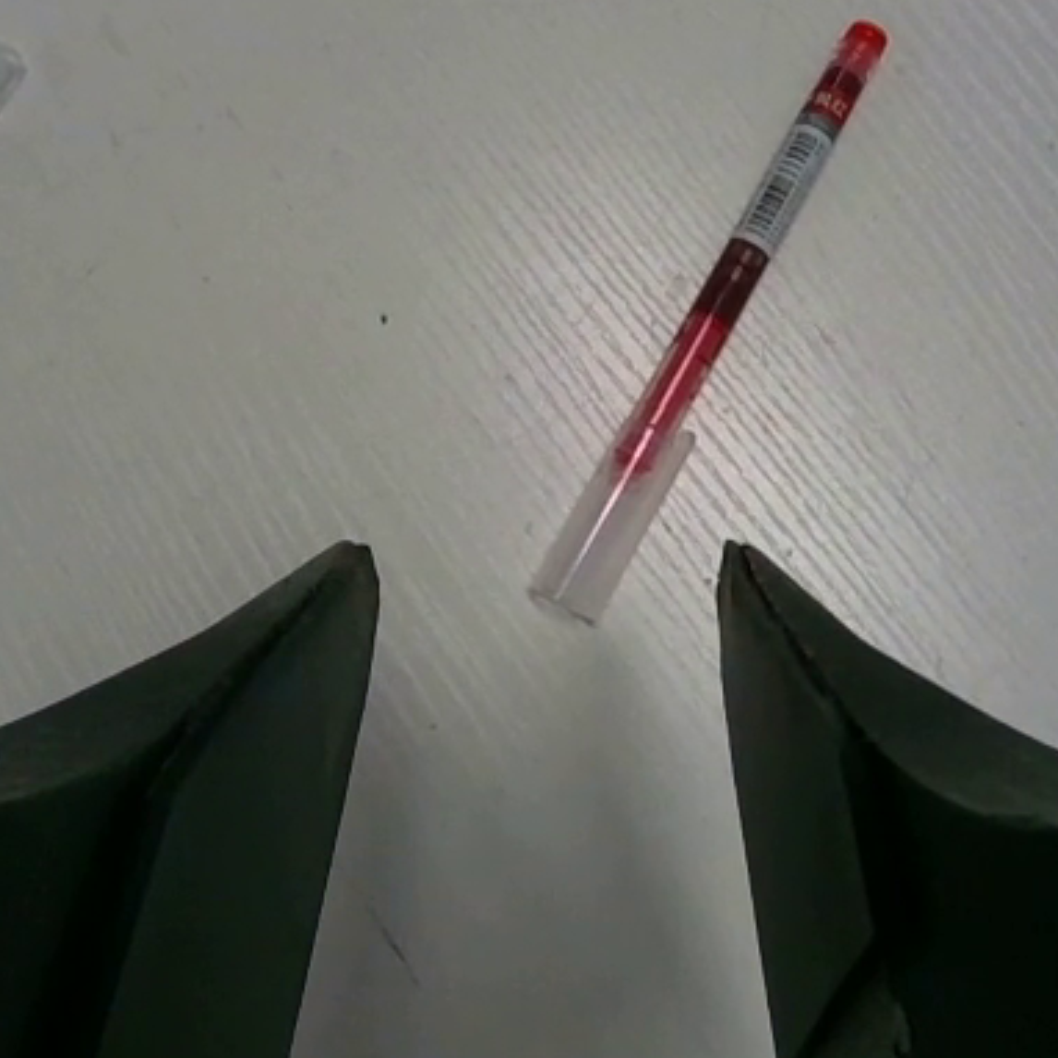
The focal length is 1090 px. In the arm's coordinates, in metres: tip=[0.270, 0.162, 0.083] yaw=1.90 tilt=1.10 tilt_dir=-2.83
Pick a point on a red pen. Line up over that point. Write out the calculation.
Red pen: pixel (580, 571)
Where the gripper would land: (551, 608)
Offset right in the picture ≈ 0.007 m
Offset up in the picture ≈ 0.007 m
Picture right, in the arm's axes = (cos(yaw), sin(yaw)) = (cos(1.90), sin(1.90)) = (-0.323, 0.946)
Picture up, in the arm's axes = (-sin(yaw), cos(yaw)) = (-0.946, -0.323)
Move = offset right * picture right + offset up * picture up = 0.007 * (-0.323, 0.946) + 0.007 * (-0.946, -0.323) = (-0.009, 0.004) m
Target = tip + move = (0.270, 0.162) + (-0.009, 0.004) = (0.261, 0.166) m
Distance to move = sqrt((-0.009)^2 + 0.004^2) = 0.010 m
Lined up before moving (within 0.02 m)? 0.010 < 0.02, so yes
